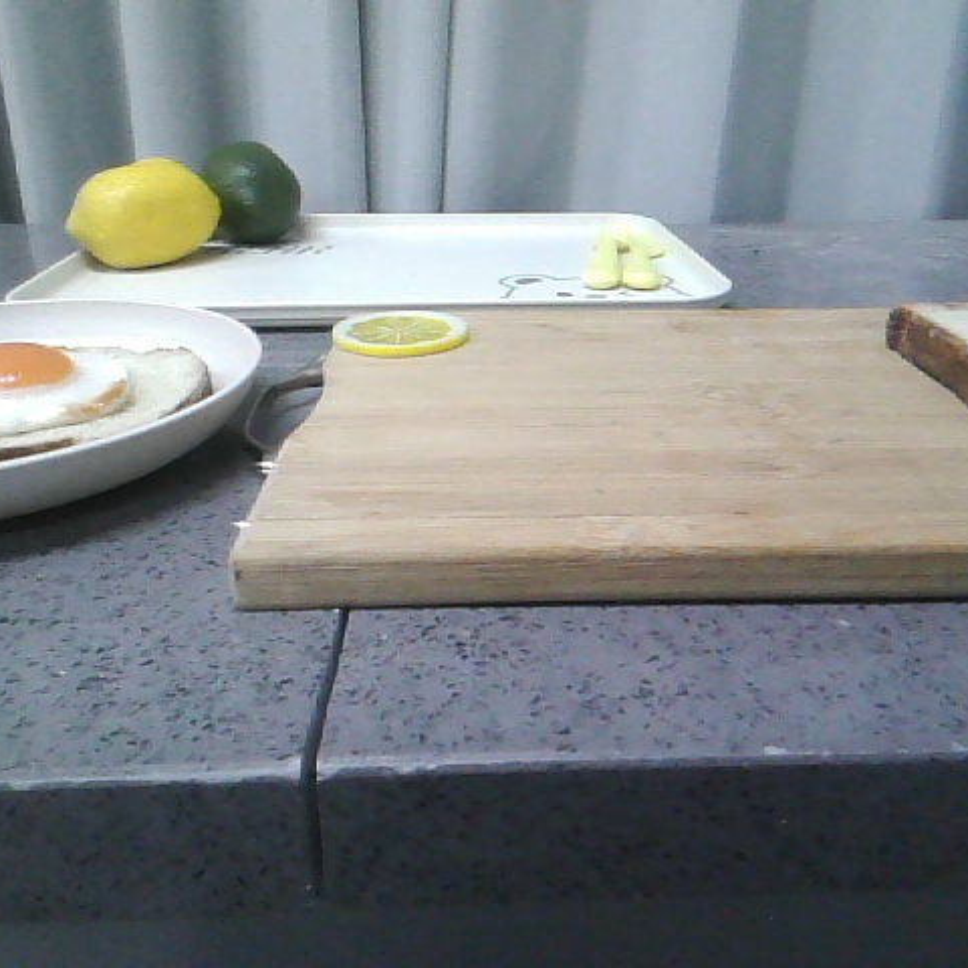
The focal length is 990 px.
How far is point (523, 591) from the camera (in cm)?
25.8
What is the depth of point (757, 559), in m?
0.256
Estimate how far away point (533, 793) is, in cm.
21.0
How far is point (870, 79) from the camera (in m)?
0.806
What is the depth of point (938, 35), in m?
0.767
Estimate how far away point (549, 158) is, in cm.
83.7
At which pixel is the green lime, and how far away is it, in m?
(261, 194), 0.651 m
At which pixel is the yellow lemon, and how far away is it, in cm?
(140, 212), 58.6 cm
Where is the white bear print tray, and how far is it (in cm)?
(589, 271), 56.7 cm
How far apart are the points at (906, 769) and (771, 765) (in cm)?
2.9
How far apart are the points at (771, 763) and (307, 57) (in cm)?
68.1
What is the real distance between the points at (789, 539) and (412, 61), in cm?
60.6
